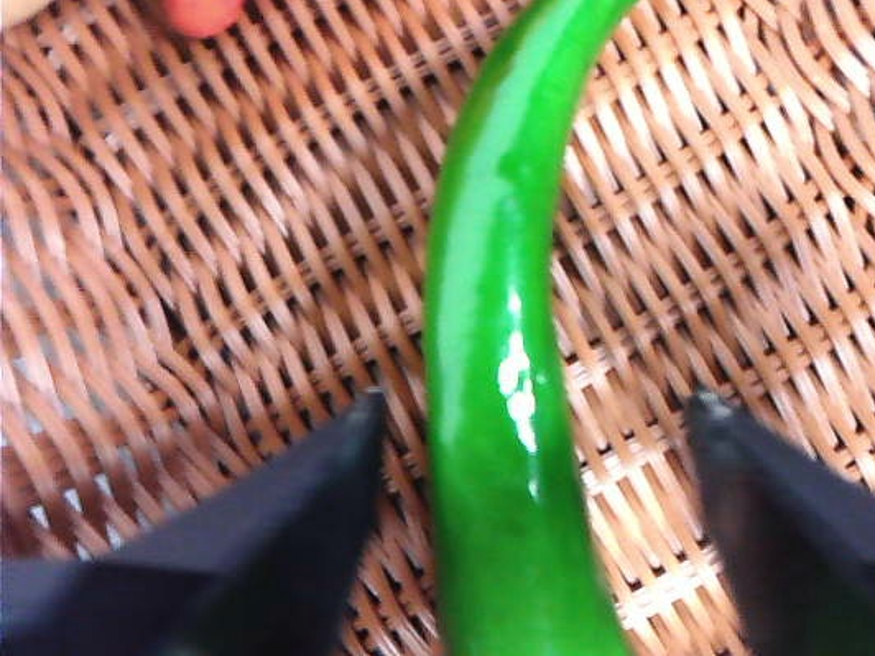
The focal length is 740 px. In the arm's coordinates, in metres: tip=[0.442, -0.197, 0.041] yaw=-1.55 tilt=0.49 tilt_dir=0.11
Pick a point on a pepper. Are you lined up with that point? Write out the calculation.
Pepper: at (502, 362)
Going straight down, the gripper lands at: (538, 413)
Gap right in the image ≈ -0.005 m
Gap up in the image ≈ 0.009 m
Image right, in the arm's axes = (cos(yaw), sin(yaw)) = (cos(-1.55), sin(-1.55)) = (0.021, -1.000)
Image up, in the arm's axes = (-sin(yaw), cos(yaw)) = (1.000, 0.021)
Move = gap right × image right + gap up × image up = -0.005 × (0.021, -1.000) + 0.009 × (1.000, 0.021) = (0.009, 0.005) m
New position = tip + move = (0.442, -0.197) + (0.009, 0.005) = (0.451, -0.192) m
Length of the move = √(0.009² + 0.005²) = 0.010 m
Lined up (within 0.02 m)? 0.010 < 0.02, so yes
